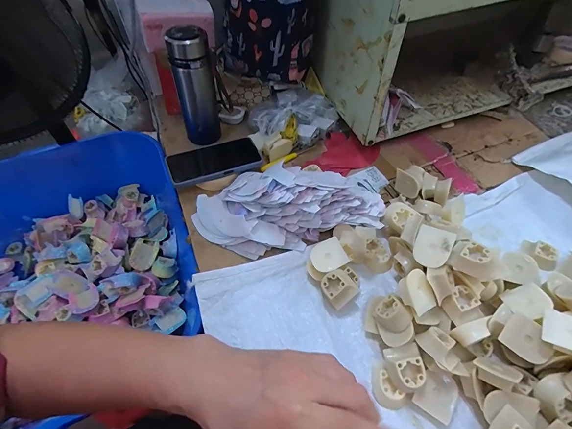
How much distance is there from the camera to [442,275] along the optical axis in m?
0.369

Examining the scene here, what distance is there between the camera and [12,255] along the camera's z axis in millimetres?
712

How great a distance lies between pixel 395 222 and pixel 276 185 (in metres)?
0.186

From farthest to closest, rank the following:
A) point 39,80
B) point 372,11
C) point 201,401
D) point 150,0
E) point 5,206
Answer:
point 5,206
point 150,0
point 39,80
point 372,11
point 201,401

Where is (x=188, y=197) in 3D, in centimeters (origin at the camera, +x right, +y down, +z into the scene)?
(-17.3, -3.0, 54.1)

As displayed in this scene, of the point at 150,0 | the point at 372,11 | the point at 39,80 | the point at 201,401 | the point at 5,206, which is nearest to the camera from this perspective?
the point at 201,401

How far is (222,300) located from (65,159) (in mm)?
596

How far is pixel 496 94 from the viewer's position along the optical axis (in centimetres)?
62.5

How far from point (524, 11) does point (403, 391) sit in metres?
0.846

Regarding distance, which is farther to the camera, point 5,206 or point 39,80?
point 5,206

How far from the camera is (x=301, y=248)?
0.476 metres

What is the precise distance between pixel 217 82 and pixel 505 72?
59.2 centimetres

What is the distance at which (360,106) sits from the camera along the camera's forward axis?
1.782 feet

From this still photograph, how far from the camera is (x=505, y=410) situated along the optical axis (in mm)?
328

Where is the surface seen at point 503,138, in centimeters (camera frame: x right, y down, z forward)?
(44.2, -15.4, 62.1)

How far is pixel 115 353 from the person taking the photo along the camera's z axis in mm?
251

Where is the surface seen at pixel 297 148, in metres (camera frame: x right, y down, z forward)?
(0.023, -0.133, 0.615)

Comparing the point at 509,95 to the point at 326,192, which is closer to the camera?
the point at 326,192

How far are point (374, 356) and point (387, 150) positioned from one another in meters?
0.387

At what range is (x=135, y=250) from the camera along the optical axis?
1.898 ft

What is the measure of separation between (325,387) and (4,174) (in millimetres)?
857

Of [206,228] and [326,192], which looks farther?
[206,228]

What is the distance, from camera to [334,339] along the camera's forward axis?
1.337 feet
